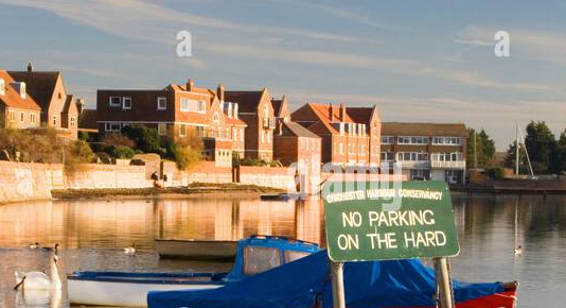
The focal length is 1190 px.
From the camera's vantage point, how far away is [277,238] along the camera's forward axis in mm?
29083

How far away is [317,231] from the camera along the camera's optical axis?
66101mm

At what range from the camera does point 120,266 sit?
1573 inches

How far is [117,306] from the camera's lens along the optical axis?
29.2 meters

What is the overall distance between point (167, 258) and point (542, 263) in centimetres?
1442

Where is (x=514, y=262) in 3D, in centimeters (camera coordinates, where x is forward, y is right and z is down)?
(4551, 896, 419)

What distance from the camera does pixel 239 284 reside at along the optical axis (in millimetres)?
23490

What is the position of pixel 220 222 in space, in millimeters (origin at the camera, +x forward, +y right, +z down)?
(72048, -3732, 4138)

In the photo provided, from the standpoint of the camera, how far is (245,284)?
23.4 m

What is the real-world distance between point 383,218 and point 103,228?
46.4 meters

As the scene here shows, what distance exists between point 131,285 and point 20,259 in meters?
12.2

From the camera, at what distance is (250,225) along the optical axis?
229 ft

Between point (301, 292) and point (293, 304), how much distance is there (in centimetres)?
28

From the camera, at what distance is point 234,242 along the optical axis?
41717 millimetres

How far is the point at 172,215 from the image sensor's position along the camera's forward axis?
256 ft

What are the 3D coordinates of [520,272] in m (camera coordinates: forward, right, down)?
(41.47, 8.40, 4.16)
